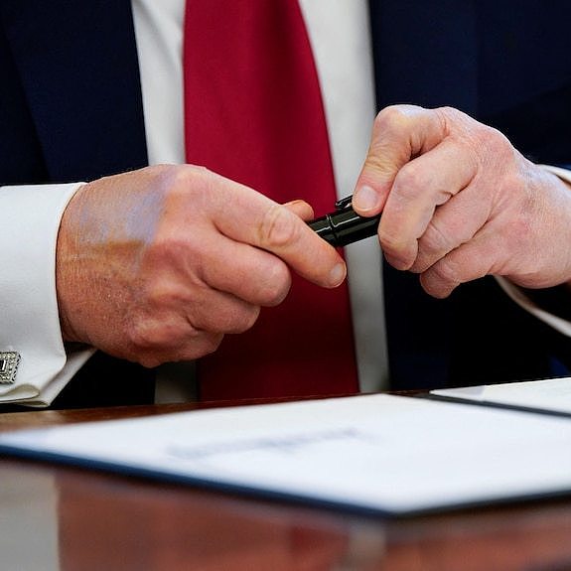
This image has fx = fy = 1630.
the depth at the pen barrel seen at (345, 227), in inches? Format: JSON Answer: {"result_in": 28.3}
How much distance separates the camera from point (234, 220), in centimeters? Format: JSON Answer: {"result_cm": 70.0}
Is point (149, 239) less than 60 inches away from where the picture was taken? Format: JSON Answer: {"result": true}
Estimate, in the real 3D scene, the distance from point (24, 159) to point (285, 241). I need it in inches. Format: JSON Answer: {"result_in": 8.7}
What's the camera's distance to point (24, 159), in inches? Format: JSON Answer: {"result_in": 33.7}
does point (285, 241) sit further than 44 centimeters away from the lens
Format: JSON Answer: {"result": true}
